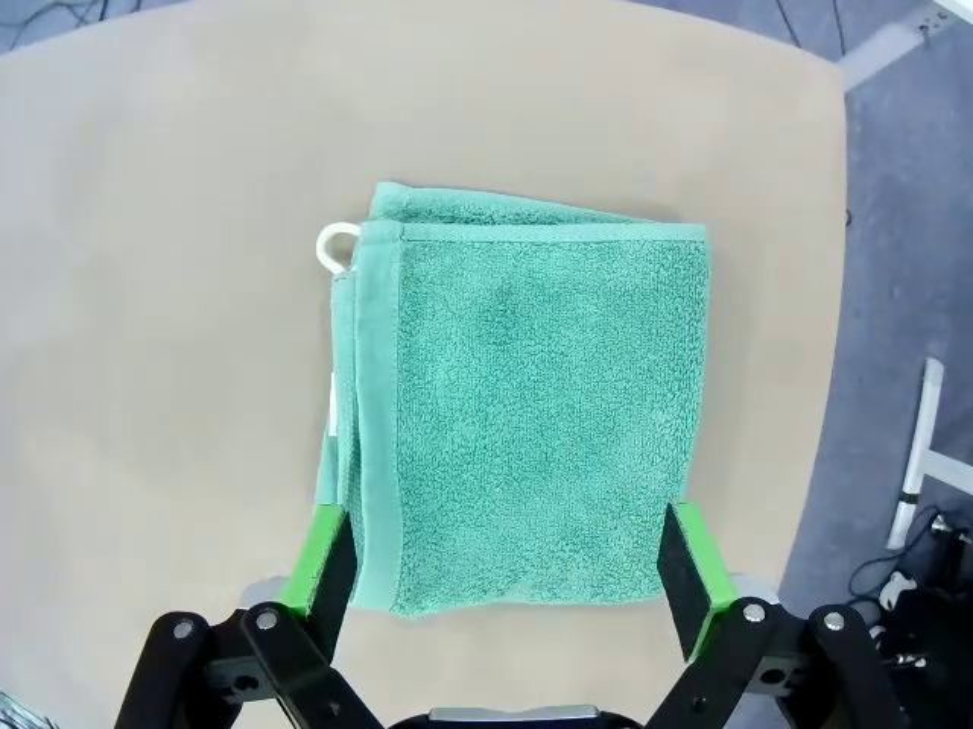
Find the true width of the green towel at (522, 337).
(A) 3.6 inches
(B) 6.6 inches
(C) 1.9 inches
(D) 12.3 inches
B
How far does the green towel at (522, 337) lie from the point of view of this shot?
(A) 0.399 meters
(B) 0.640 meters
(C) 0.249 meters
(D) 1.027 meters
C
